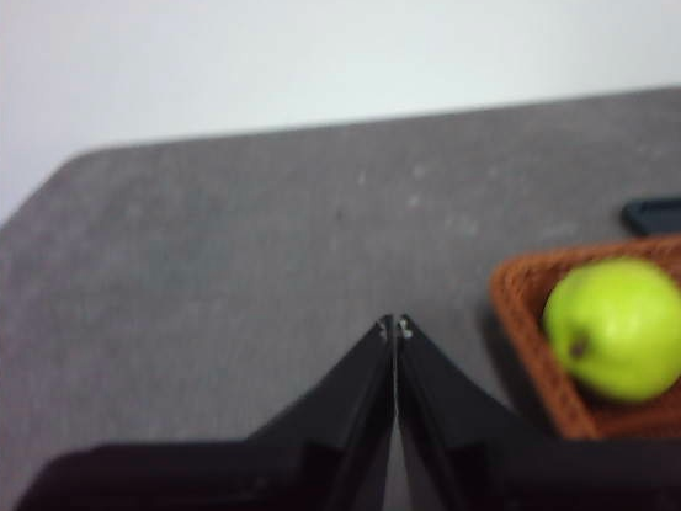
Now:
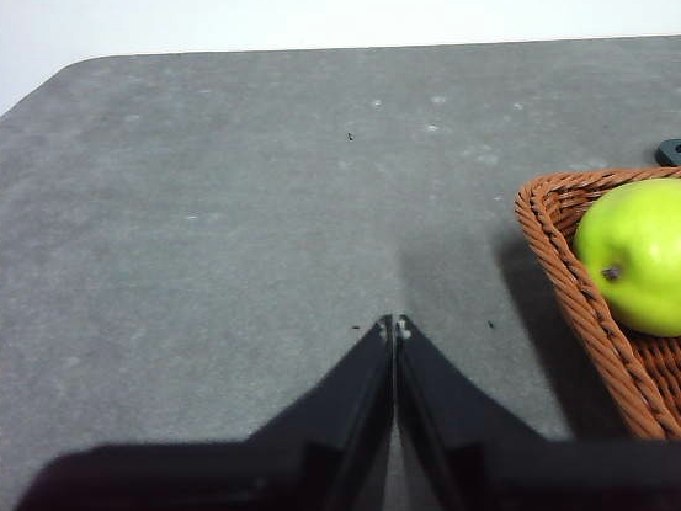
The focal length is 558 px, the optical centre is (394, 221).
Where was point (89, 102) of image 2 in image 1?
[92, 195]
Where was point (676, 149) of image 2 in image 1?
[639, 208]
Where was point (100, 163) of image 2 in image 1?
[107, 258]
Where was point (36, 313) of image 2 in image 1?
[59, 415]
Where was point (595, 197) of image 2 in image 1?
[560, 277]
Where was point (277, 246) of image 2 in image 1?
[277, 332]
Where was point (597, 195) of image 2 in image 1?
[562, 274]
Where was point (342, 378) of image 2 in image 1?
on the gripper
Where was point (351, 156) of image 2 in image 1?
[341, 235]
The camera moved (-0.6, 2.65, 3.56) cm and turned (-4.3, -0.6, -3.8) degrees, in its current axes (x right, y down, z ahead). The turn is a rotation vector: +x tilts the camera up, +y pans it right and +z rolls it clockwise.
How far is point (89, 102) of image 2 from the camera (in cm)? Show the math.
Match in image 1: (92, 195)
Lens distortion: small
Without the rotation = (92, 195) rotated by (4.3, 0.6, 3.8) degrees = (101, 133)
Disparity in y = 133 − 102 = 31 px
Pixels from centre = 133 − 221 = -88 px
Depth = (focal length × move down − pixels from centre × move ahead) ÷ disparity = (558 × 2.65 − (-88) × 3.56) ÷ 31 = (1478.7 − (-313.28)) ÷ 31 = 1791.98 ÷ 31 = 57.8 cm
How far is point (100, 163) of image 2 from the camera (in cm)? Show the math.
Match in image 1: (107, 258)
Lens distortion: small
Without the rotation = (107, 258) rotated by (4.3, 0.6, 3.8) degrees = (114, 197)
Disparity in y = 197 − 163 = 34 px
Pixels from centre = 197 − 221 = -24 px
Depth = (focal length × move down − pixels from centre × move ahead) ÷ disparity = (558 × 2.65 − (-24) × 3.56) ÷ 34 = (1478.7 − (-85.44)) ÷ 34 = 1564.14 ÷ 34 = 46.0 cm
